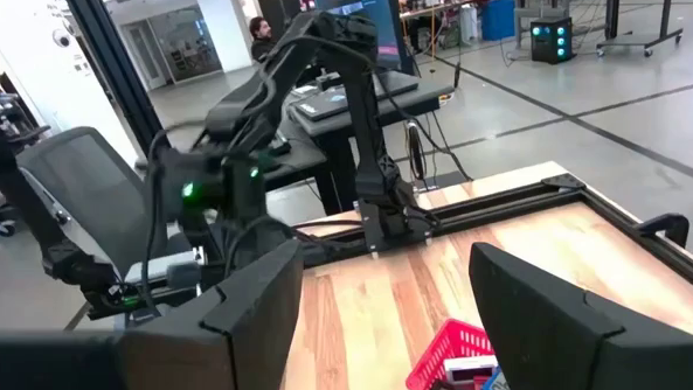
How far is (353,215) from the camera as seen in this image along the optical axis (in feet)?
2.931

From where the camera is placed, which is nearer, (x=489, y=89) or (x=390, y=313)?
(x=390, y=313)

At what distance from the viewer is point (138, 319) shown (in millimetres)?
1252

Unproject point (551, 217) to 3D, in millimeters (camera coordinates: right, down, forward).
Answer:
(389, 43, 716)

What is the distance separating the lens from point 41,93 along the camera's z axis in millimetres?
3511

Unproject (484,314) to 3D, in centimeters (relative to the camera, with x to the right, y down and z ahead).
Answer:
(3.5, 3.0, 9.6)

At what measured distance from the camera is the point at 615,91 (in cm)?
334.1

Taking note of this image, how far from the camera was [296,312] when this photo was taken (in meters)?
0.098

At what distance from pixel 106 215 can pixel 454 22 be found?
5.822 metres

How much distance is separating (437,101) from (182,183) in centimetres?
92.3

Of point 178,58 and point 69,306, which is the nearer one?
point 69,306

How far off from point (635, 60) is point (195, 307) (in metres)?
5.139

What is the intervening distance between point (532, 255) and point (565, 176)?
0.803ft

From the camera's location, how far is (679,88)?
3.104 metres

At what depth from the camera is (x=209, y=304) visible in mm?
69

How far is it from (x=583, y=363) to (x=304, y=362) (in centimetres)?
55.9

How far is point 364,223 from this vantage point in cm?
79.7

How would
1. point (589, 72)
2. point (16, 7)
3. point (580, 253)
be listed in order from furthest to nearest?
point (589, 72) > point (16, 7) > point (580, 253)

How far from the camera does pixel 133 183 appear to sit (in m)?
1.596

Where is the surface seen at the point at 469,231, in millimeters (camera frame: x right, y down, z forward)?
(241, 72, 742)

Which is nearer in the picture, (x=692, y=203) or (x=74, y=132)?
(x=74, y=132)

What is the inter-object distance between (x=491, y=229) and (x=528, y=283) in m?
0.699

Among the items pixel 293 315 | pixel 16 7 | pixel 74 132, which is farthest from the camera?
pixel 16 7
